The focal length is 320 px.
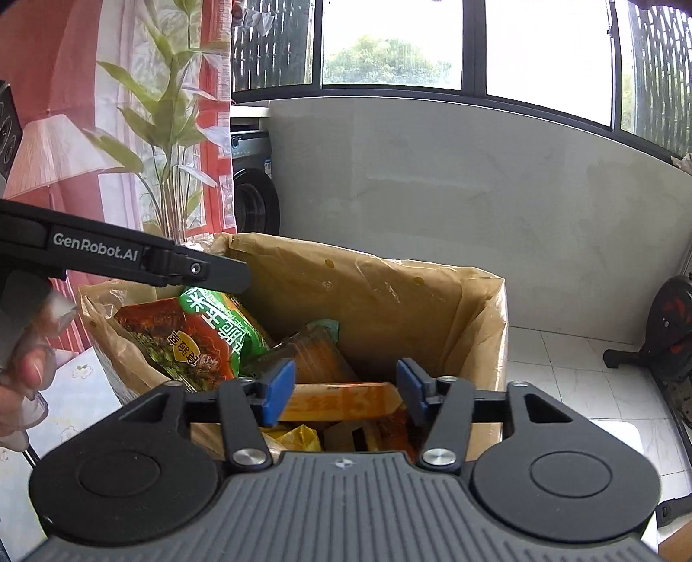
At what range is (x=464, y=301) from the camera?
9.71 inches

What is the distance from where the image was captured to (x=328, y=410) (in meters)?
0.230

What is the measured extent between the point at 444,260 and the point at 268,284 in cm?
119.0

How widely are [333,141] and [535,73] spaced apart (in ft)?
3.270

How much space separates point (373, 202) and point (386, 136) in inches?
11.78

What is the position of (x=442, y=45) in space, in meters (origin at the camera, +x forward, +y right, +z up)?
(1.090, 0.433, 1.069)

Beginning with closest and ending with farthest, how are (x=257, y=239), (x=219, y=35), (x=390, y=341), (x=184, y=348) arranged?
(x=184, y=348), (x=390, y=341), (x=257, y=239), (x=219, y=35)

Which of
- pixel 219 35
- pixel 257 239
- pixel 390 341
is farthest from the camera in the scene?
pixel 219 35

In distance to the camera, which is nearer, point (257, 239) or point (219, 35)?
point (257, 239)

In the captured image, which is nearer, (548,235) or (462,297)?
(462,297)

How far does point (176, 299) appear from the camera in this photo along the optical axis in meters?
0.237

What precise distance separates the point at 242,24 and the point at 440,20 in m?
0.949

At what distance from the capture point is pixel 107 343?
0.157m

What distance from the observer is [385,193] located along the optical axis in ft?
4.394

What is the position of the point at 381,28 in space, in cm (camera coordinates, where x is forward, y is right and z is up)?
(111.9, 16.5, 117.8)

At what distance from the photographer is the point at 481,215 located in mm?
1254

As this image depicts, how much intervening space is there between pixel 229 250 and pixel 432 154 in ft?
3.629

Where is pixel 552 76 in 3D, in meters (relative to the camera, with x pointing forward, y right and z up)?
(0.987, 0.931, 0.938)

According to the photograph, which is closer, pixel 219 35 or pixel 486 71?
pixel 219 35

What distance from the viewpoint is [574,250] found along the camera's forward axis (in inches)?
46.21

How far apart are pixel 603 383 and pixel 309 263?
4.611ft

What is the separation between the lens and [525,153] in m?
1.079

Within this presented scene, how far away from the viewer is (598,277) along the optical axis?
1.173 m
